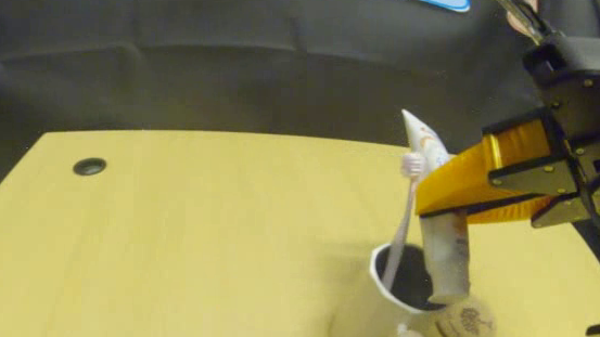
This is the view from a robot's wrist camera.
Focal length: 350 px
Distance, the white cup at <369, 321> to the white toothpaste tube at <446, 250> (metres)? No need to be exact. Return JSON.

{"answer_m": 0.09}

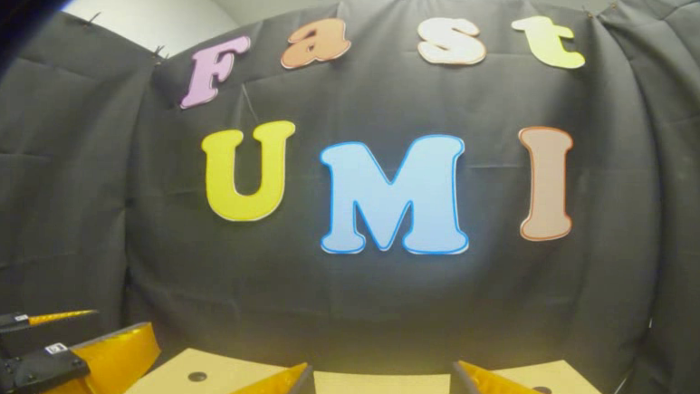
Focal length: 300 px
Distance, the surface at <540, 283> to the surface at <483, 219> (metres)? No need to be exact. Return JSON.

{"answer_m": 0.22}

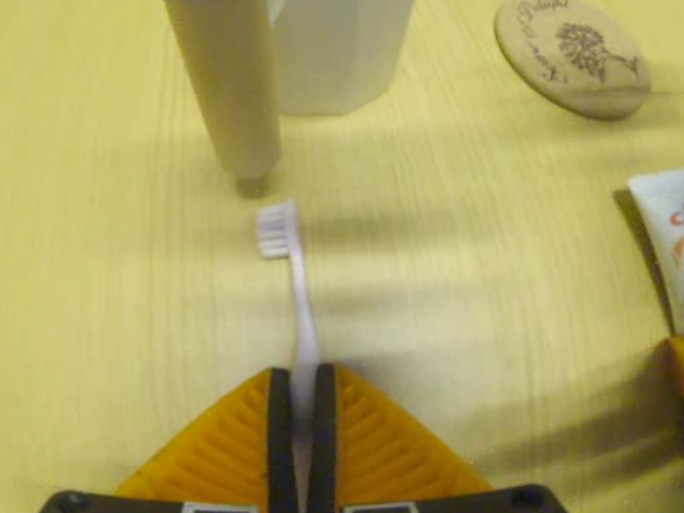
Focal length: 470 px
Distance, the surface at <74, 190> to the surface at <147, 200> (metres)? No need to be exact. Return JSON.

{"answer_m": 0.04}

